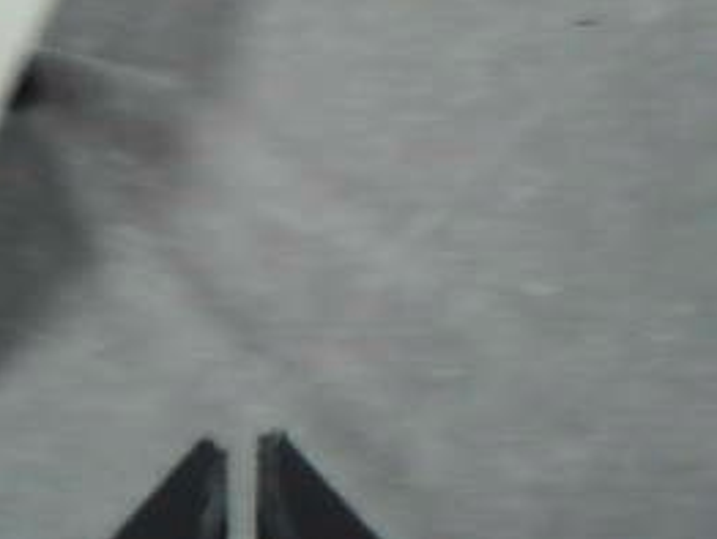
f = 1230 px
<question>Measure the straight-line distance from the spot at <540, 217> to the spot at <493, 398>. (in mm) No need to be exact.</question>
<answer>about 72 millimeters</answer>
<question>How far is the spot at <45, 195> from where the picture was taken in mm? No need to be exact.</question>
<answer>about 371 millimeters</answer>
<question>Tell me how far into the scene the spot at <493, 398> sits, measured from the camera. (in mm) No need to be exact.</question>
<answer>about 294 millimeters</answer>
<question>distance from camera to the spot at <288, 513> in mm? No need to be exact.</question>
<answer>about 104 millimeters</answer>
